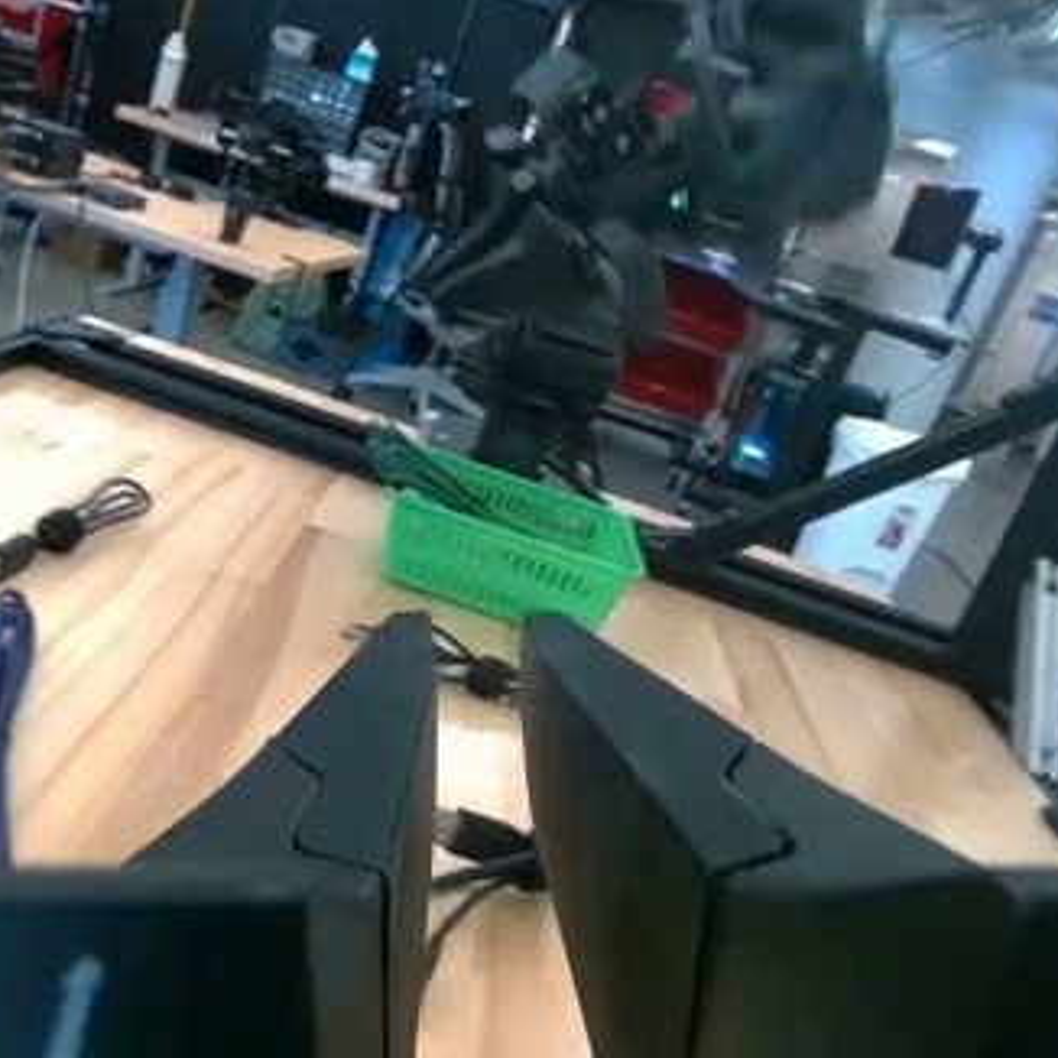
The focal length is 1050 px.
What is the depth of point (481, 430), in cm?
73.4
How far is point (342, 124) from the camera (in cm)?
445.9
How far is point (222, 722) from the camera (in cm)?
43.2
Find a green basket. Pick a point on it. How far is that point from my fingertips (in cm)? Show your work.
Where the fingertips would meet: pixel (486, 667), depth ≈ 11.0 cm
Green basket: pixel (556, 566), depth ≈ 59.2 cm
Ahead = object depth - fingertip depth = 59.2 - 11.0 = 48.2 cm
Right of the fingertips ≈ 8.4 cm
Down from the fingertips ≈ 2.7 cm
Total distance = √(ahead² + right² + down²) = √(48.2² + 8.4² + 2.7²) = 49.0 cm
